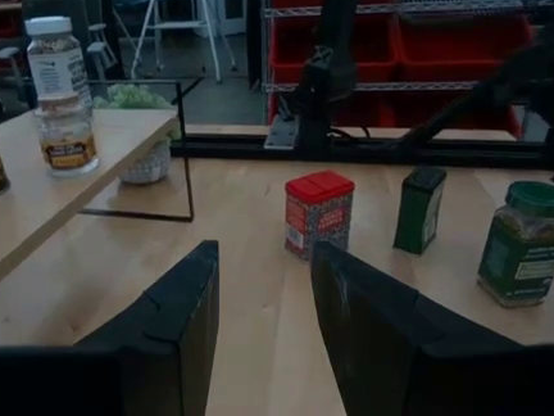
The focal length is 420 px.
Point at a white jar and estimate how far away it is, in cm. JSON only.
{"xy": [54, 49], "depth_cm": 41.7}
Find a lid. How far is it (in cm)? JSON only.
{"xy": [541, 199], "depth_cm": 33.3}
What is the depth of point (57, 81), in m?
0.428
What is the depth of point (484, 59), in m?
1.808
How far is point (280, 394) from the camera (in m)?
0.309
